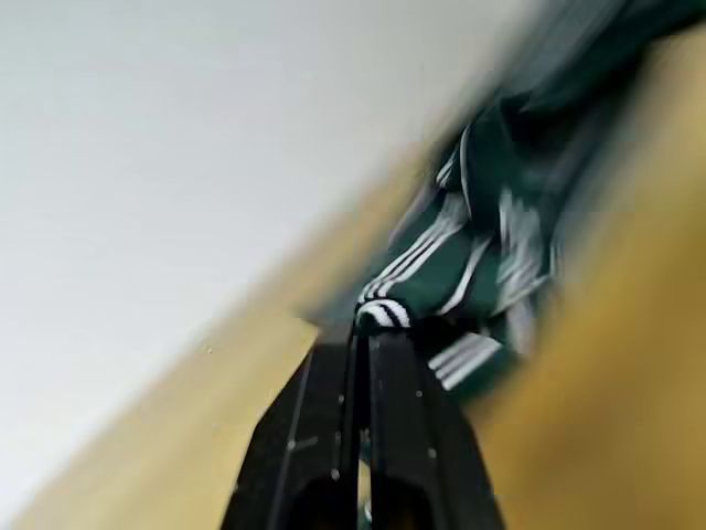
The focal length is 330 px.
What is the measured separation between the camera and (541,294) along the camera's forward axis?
20.5cm

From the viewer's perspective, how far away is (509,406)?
177 mm

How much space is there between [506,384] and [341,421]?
154 mm

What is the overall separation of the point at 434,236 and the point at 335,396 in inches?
8.05

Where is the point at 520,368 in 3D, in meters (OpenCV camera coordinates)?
(0.091, 0.046, 0.186)

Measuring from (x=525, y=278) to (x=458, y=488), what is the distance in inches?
7.53

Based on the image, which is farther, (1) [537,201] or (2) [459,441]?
(1) [537,201]

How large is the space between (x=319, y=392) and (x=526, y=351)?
0.164m

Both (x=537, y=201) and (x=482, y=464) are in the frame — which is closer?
(x=482, y=464)

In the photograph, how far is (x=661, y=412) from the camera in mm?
143

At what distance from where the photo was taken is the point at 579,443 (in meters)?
0.152

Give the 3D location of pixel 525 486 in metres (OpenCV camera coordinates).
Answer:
(0.077, 0.090, 0.151)

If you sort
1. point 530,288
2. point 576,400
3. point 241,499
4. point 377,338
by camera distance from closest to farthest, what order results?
point 241,499 < point 377,338 < point 576,400 < point 530,288

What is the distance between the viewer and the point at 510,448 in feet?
0.538

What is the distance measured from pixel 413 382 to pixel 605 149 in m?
0.259

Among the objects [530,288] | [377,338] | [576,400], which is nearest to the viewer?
[377,338]

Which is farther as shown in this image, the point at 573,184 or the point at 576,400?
the point at 573,184

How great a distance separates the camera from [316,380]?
6.8 cm

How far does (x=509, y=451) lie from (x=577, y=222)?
0.152m

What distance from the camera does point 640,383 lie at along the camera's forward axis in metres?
0.153

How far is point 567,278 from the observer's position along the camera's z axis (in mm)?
203

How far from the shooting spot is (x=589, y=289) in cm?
19.3

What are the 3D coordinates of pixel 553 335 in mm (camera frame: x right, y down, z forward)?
(111, 27, 188)
